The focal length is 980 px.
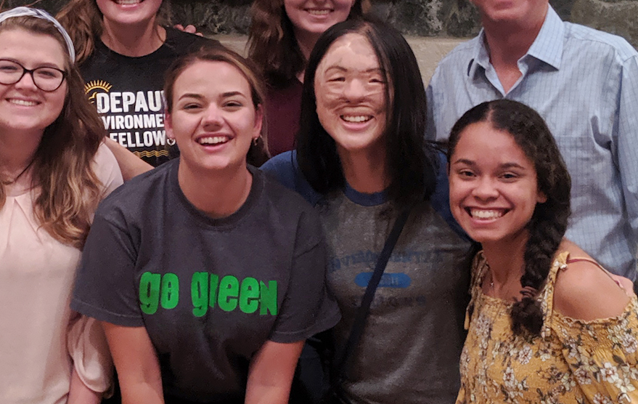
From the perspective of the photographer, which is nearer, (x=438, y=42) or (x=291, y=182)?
(x=291, y=182)

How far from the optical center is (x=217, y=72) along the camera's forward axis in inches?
66.5

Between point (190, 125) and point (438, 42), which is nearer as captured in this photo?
point (190, 125)

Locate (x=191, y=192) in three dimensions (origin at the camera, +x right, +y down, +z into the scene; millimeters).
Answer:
(-229, -17, 1735)

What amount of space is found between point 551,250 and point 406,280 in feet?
0.95

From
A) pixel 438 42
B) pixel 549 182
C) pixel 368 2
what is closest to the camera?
pixel 549 182

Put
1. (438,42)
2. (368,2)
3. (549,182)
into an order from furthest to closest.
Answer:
(438,42)
(368,2)
(549,182)

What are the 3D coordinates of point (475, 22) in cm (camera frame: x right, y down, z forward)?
(47, -54, 302)

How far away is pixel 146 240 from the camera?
5.57 ft

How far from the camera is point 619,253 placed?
6.98ft

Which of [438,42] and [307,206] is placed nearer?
[307,206]

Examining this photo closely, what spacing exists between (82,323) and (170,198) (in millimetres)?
282

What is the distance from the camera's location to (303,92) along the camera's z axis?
1861 millimetres

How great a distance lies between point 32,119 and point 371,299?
0.69 metres

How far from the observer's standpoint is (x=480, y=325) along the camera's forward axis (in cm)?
168

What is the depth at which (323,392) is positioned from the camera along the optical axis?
183 cm

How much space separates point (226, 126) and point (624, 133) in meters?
0.88

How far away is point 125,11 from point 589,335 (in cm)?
119

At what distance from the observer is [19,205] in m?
1.73

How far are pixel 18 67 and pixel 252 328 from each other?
615 mm

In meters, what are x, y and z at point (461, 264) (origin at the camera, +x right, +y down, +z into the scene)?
(0.25, 0.11, 1.80)

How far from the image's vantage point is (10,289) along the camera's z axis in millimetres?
1688

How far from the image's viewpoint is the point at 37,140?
178 cm
